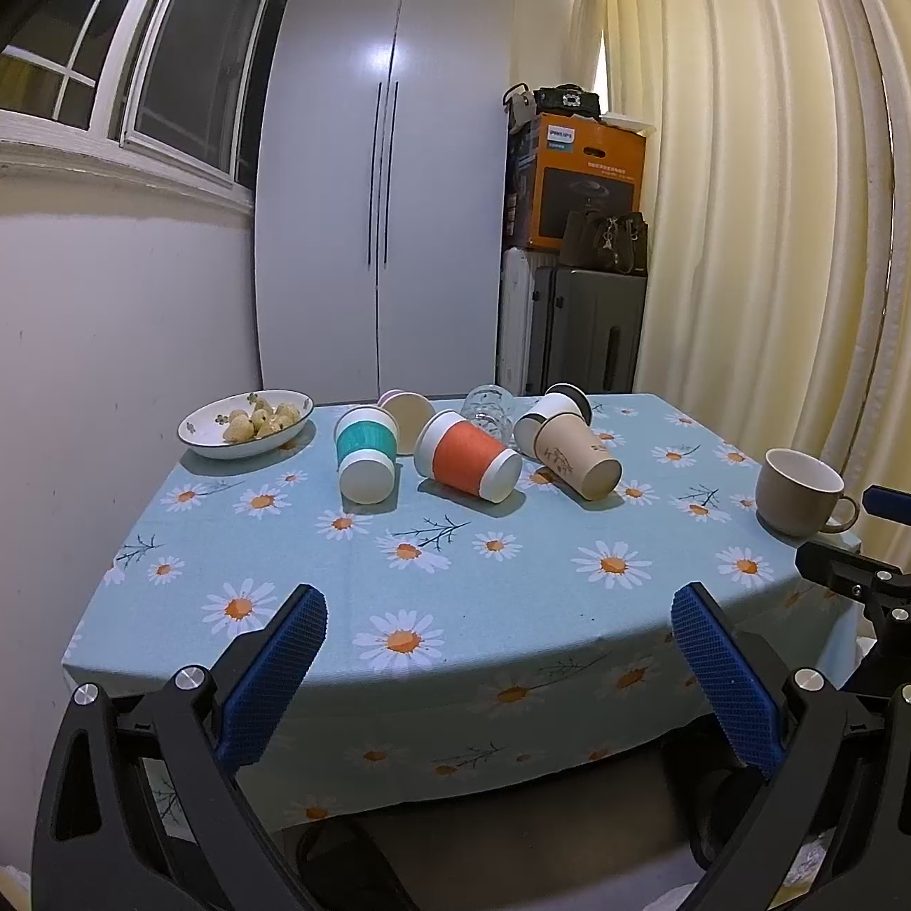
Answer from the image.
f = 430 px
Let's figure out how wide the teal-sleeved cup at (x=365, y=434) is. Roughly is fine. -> ~59 millimetres.
